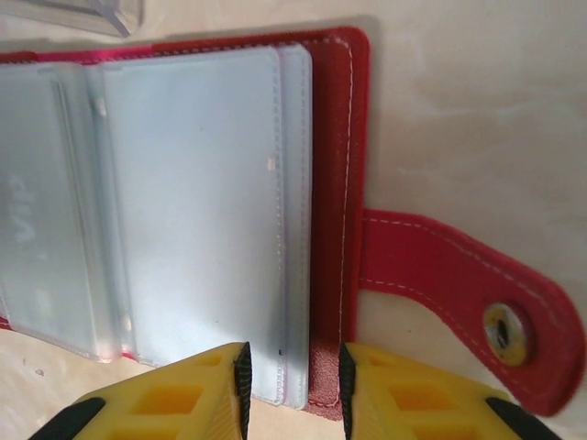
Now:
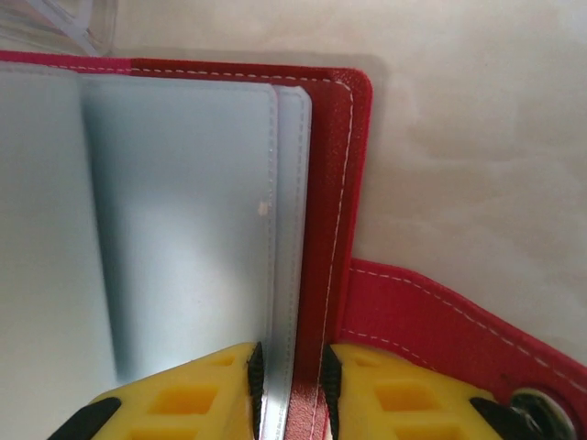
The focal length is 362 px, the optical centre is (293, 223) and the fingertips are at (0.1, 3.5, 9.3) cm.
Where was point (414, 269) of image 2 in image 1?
[425, 216]
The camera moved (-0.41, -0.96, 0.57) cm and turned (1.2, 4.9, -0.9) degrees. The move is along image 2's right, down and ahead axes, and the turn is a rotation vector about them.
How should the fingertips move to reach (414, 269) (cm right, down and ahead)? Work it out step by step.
In image 1: (425, 216)
Lens distortion: small
Corrected for the turn = (425, 216) rotated by (-1.2, -4.9, 0.9) degrees = (391, 225)
Parallax in y = 225 − 269 = -44 px
Pixels from centre = 225 − 223 = 2 px
Depth = (focal length × move down − pixels from centre × move ahead) ÷ parallax = (362 × (-0.96) − 2 × 0.57) ÷ (-44) = (-347.52 − 1.14) ÷ (-44) = -348.66 ÷ (-44) = 7.9 cm
Right of the camera = (x − centre x) × depth ÷ focal length = (414 − 293) × 7.9 ÷ 362 = 2.6 cm
Down from the camera = (y − centre y) × depth ÷ focal length = (269 − 223) × 7.9 ÷ 362 = 1.0 cm
Offset = (right, down, depth) − fingertips = (2.6, 1.0, 7.9) − (0.1, 3.5, 9.3) = (2.5, -2.5, -1.4) cm
If I closed now, would that point be between the fingertips? no
